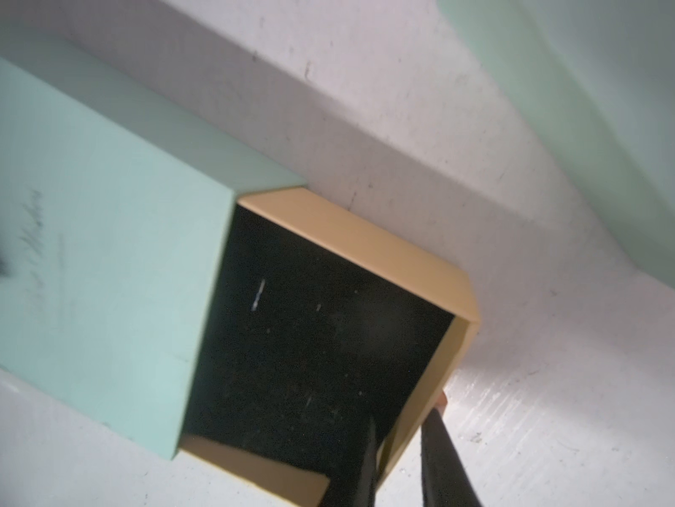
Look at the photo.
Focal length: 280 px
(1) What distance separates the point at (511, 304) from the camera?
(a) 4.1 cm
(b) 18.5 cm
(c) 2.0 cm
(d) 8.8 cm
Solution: d
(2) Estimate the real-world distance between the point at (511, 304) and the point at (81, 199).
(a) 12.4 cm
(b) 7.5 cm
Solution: a
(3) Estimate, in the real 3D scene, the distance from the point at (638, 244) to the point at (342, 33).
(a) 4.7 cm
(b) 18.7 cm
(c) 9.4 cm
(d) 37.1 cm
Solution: c
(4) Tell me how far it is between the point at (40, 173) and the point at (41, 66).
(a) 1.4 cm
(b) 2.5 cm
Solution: b
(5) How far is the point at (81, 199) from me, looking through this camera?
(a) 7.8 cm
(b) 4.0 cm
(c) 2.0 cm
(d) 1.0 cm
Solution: a
